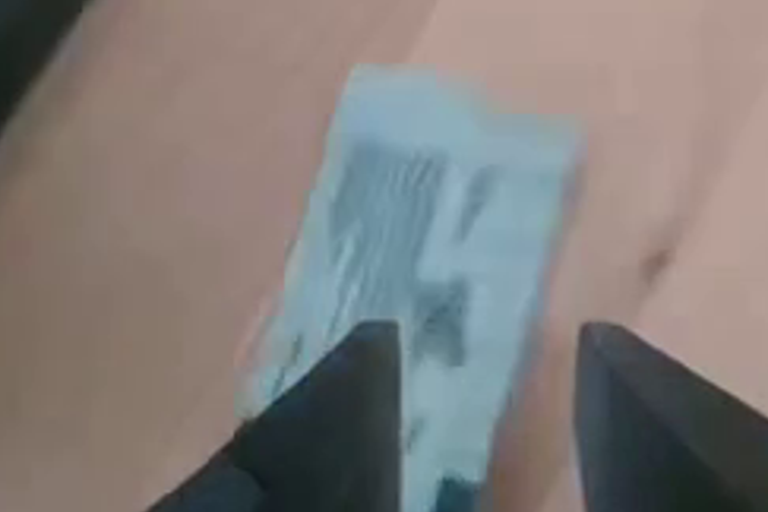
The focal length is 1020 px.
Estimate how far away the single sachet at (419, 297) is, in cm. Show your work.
Actual span ≈ 3.5 cm
Opposite edges: (293, 255), (530, 334)
Apparent span = sqrt((530 - 293)^2 + (334 - 255)^2) = 250 px
Depth = focal length * actual span / apparent span = 1020 * 3.5 / 250 = 14.3 cm
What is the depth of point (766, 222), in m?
0.142
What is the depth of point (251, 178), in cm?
15.0
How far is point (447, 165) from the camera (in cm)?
14.7
